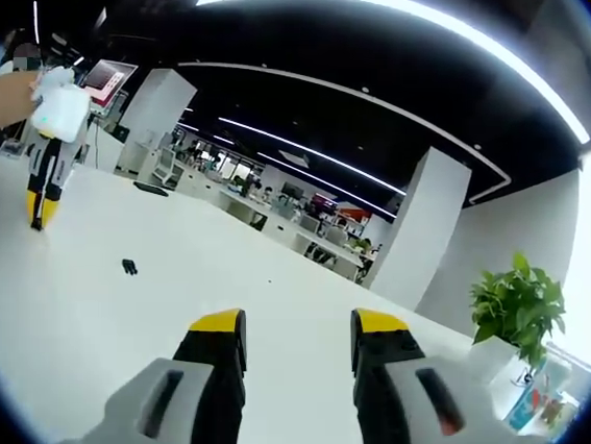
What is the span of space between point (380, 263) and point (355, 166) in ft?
6.994

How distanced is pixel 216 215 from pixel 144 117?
3492 millimetres

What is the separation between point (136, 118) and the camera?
9.179 feet

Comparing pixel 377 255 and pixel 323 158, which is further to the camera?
pixel 323 158

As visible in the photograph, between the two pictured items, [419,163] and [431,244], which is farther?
[419,163]

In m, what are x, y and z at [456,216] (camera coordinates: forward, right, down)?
(1.954, 1.757, -0.052)

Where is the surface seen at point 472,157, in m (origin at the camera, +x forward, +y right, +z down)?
(1.825, 2.010, -0.715)

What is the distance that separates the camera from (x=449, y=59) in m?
1.034

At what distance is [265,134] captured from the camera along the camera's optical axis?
3.873 metres

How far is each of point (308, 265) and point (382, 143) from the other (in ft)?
8.414

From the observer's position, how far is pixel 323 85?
225.1 cm

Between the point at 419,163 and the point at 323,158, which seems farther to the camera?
the point at 323,158

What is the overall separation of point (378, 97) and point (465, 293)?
2.313 metres

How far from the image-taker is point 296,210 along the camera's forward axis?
338.5 centimetres

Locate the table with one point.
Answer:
[102, 313]

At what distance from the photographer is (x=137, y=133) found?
112.96 inches

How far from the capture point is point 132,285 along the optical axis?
0.218 meters

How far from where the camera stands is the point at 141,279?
239mm
